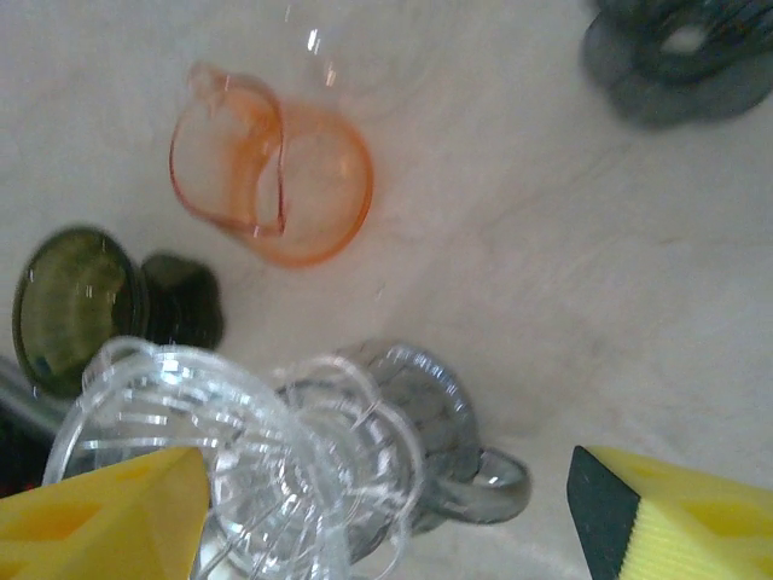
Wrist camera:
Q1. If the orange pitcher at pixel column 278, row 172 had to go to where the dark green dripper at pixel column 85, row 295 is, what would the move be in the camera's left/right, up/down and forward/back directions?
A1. left: 0.131 metres, down: 0.086 metres, back: 0.009 metres

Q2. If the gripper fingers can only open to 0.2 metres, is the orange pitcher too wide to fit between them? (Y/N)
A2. N

